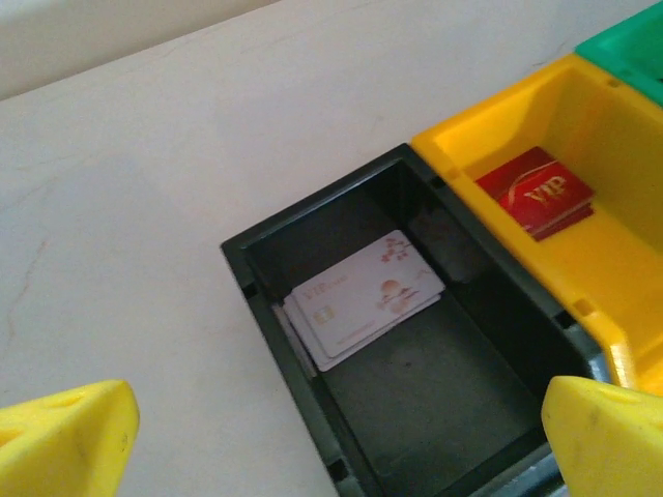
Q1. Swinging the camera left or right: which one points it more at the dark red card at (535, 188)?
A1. right

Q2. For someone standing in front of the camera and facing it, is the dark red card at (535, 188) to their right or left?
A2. left

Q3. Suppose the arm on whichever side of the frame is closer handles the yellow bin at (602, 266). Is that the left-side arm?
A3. no

